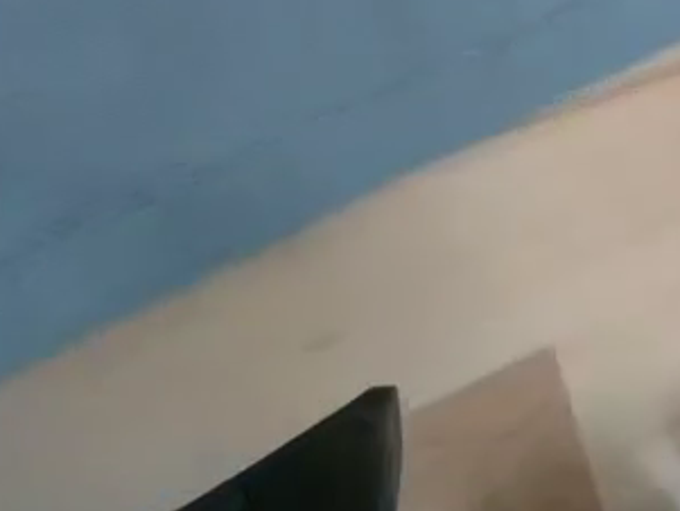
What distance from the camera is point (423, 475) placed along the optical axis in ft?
0.459

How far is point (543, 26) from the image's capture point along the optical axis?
129mm

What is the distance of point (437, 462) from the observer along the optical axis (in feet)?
0.459

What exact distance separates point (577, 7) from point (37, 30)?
0.087m

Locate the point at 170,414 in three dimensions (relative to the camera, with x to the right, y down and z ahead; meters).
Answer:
(-0.027, 0.026, 0.128)

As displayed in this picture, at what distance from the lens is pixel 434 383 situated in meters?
0.137

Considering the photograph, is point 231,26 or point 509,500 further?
point 509,500

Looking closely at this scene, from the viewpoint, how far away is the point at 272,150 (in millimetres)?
123

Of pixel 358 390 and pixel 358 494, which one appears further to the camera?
pixel 358 390

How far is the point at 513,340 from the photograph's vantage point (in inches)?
5.46

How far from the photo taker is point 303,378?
131 millimetres

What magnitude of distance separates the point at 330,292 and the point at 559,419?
5.5 centimetres

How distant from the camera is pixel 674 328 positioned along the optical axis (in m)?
0.147

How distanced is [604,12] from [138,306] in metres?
0.096

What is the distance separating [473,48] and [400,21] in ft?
0.044

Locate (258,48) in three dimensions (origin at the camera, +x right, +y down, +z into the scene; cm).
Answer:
(-1.2, -3.2, 12.0)

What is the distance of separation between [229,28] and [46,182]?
1.38 inches

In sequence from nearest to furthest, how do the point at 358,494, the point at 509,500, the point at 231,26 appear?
1. the point at 358,494
2. the point at 231,26
3. the point at 509,500

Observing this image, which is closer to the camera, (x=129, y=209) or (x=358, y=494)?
(x=358, y=494)

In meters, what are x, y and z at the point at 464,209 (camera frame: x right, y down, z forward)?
(0.023, -0.008, 0.132)

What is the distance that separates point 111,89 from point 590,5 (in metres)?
0.082

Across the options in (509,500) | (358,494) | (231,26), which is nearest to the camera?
(358,494)

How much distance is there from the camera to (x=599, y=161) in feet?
0.446
